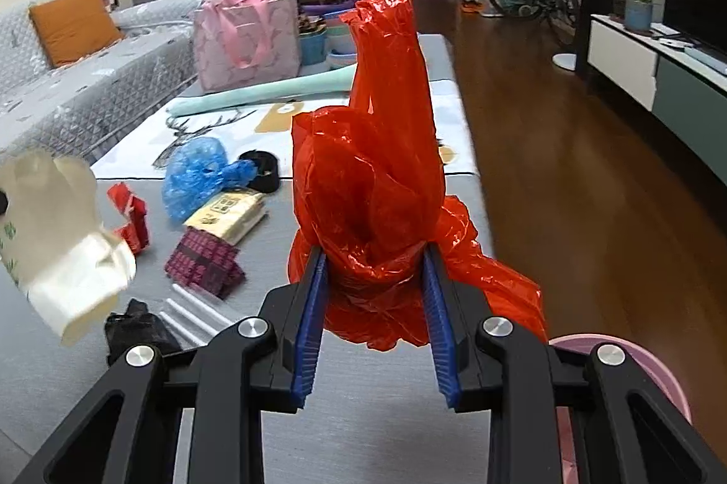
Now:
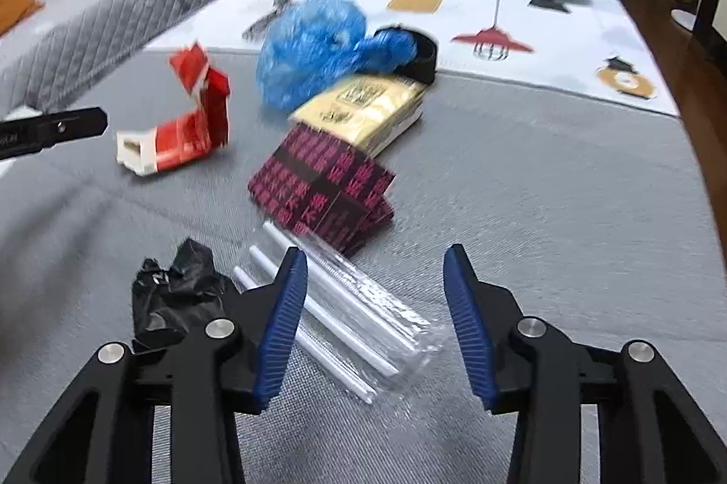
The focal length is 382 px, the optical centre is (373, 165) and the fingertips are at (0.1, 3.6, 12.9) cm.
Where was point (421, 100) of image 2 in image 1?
[264, 203]
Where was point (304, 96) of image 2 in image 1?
[192, 209]
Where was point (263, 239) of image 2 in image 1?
[174, 295]
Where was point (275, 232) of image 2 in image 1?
[180, 290]
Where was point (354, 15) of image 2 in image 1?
[219, 149]
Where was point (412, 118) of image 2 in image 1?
[259, 215]
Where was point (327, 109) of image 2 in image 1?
[204, 216]
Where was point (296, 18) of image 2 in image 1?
[183, 157]
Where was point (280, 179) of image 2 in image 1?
[180, 261]
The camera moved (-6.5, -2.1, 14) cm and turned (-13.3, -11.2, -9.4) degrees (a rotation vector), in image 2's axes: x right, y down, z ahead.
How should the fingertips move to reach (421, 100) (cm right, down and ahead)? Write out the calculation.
Same point in image 1: (264, 203)
Lens distortion: too large to triangulate
Estimated depth ≈ 24.9 cm
Right of the camera = (x - centre x) · depth / focal length = (421 - 373) · 24.9 / 382 = 3.1 cm
Down from the camera = (y - centre y) · depth / focal length = (100 - 165) · 24.9 / 382 = -4.2 cm
From the fingertips = (right, down, depth) - fingertips = (3.1, -4.2, 24.9) - (0.1, 3.6, 12.9) = (3.0, -7.8, 12.0) cm
If I closed now, would that point be between the fingertips? no
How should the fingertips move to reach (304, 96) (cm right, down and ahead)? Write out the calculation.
Same point in image 1: (192, 209)
Lens distortion: too large to triangulate
Estimated depth ≈ 24.9 cm
Right of the camera = (x - centre x) · depth / focal length = (304 - 373) · 24.9 / 382 = -4.5 cm
Down from the camera = (y - centre y) · depth / focal length = (96 - 165) · 24.9 / 382 = -4.5 cm
From the fingertips = (right, down, depth) - fingertips = (-4.5, -4.5, 24.9) - (0.1, 3.6, 12.9) = (-4.6, -8.1, 12.0) cm
If I closed now, would that point be between the fingertips? no
